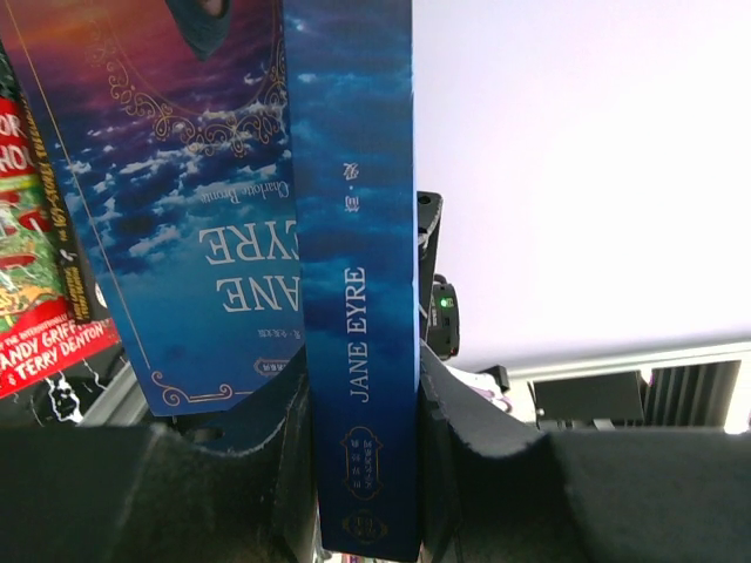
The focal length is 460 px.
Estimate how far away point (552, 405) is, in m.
0.953
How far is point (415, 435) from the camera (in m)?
0.103
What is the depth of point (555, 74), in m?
0.609
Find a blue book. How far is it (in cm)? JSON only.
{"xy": [347, 47], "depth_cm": 8.5}
